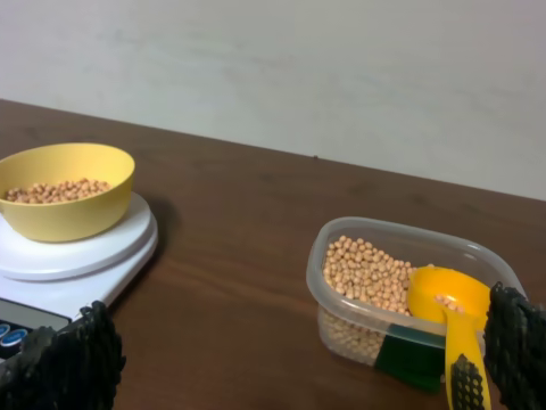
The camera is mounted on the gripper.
- please estimate depth for the scale at (57,256)
Tell me briefly.
- Roughly 0.304 m.
- what is distance of the tub at (408,286) to the camera
Answer in a sentence.
- Its depth is about 0.292 m.
- If I'm looking through this camera, how far away is point (441,224)? Answer in a sentence.
- The depth is 0.472 m.
- Please verify whether the lens is less than 0.47 m from the bowl at (59,188). (yes/no)
- yes
- Guess how far point (336,39) is from the lens. Answer in a sentence.
- It's 0.529 m away.
- What's the range from the camera to point (139,316)? Answer in a sentence.
- That's 0.308 m.
- Camera-to-point (9,51) range? Tell me briefly.
- About 0.661 m.
